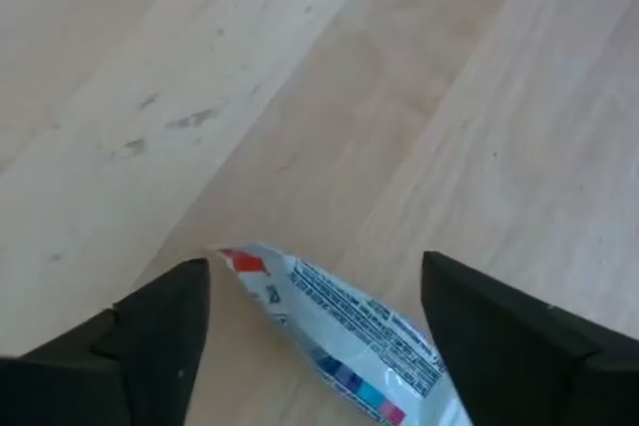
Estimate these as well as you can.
[request] How much should the hand move in the plane at right angles to the fingers to point right at the tube @ (343, 333)? Tell me briefly.
[reply] Just 9 mm right and 22 mm down.
